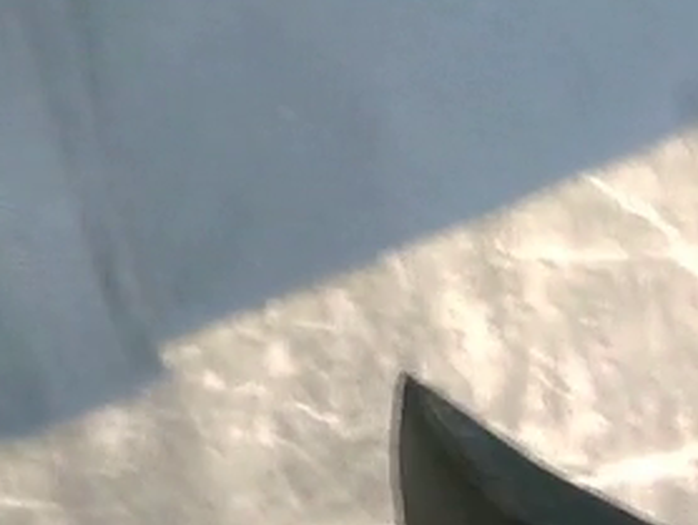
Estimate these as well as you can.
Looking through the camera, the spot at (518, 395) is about 30.6cm away.
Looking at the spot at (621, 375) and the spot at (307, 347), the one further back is the spot at (621, 375).
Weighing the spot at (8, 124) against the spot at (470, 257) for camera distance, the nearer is the spot at (8, 124).
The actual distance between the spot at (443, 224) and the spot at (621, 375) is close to 9.1cm.
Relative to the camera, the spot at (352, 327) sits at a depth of 26.8cm.
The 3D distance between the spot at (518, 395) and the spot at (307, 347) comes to 7.8cm.
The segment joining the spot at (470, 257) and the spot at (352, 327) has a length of 4.2cm.
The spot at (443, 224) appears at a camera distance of 27.7cm.
